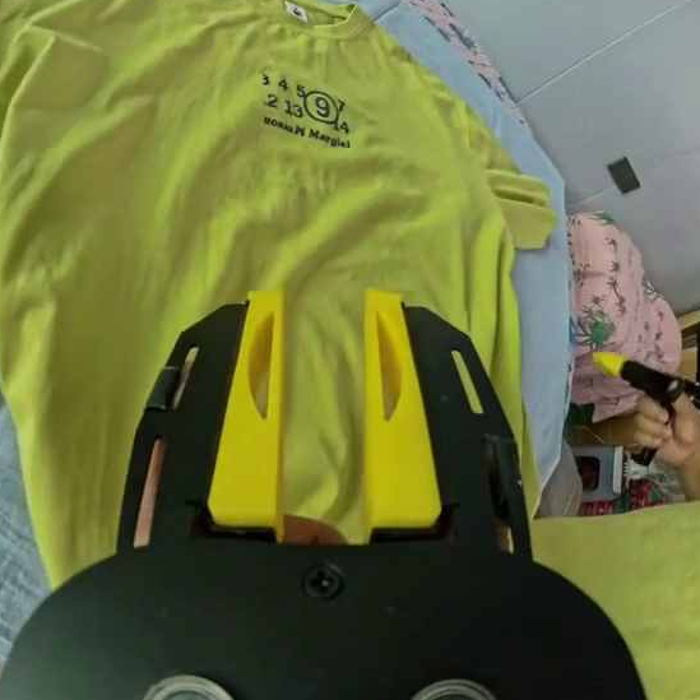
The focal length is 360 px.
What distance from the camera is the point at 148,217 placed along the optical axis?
219 millimetres

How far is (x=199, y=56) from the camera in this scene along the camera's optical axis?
0.832ft

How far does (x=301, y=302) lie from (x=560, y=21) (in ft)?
4.282

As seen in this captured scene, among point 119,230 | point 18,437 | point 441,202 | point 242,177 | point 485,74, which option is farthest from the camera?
point 485,74

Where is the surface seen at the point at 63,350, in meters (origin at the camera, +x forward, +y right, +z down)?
(0.166, -0.163, 0.005)

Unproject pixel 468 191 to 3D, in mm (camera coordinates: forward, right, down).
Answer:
(474, 176, -224)

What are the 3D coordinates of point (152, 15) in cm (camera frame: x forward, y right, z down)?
(22.3, -19.7, -33.1)

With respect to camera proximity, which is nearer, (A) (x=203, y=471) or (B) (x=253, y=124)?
(A) (x=203, y=471)

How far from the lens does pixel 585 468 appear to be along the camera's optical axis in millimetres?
2028

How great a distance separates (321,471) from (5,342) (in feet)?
0.761

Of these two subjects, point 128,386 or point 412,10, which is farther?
point 412,10

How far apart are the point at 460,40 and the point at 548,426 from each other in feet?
3.190

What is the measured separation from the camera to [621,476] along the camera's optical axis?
1.870 metres

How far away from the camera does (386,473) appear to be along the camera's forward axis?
73mm

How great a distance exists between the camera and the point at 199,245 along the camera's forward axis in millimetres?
240

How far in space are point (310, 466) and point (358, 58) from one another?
519 millimetres

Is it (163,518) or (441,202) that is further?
(441,202)

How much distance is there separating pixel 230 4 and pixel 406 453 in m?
0.496

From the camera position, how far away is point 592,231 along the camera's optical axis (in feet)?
4.316

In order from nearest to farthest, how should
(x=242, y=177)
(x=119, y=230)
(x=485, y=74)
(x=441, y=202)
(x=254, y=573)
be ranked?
(x=254, y=573) < (x=119, y=230) < (x=242, y=177) < (x=441, y=202) < (x=485, y=74)

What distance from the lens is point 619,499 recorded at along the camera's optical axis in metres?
1.894

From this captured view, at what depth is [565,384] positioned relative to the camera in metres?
0.606

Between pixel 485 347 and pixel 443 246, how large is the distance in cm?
13.0
